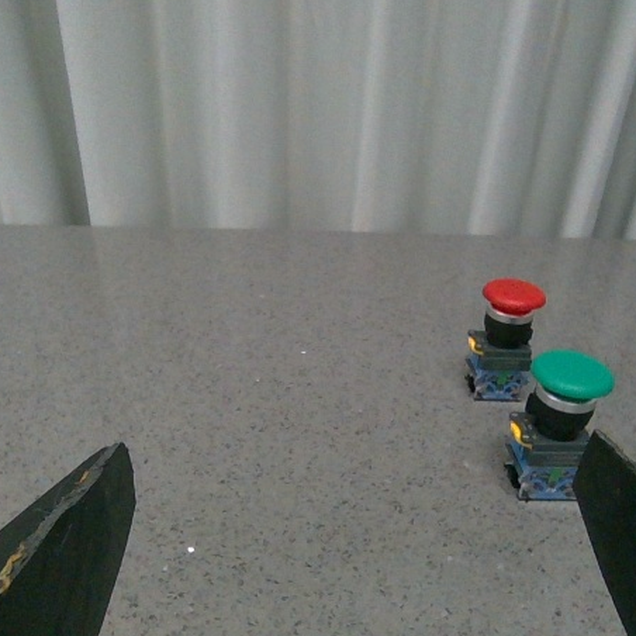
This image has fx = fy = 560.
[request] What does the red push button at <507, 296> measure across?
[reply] 3.5 cm
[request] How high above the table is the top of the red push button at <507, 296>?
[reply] 7.6 cm
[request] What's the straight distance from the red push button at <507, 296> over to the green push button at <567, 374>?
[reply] 9.4 cm
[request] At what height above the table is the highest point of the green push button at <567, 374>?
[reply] 7.7 cm
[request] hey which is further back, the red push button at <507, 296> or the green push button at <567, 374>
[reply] The red push button
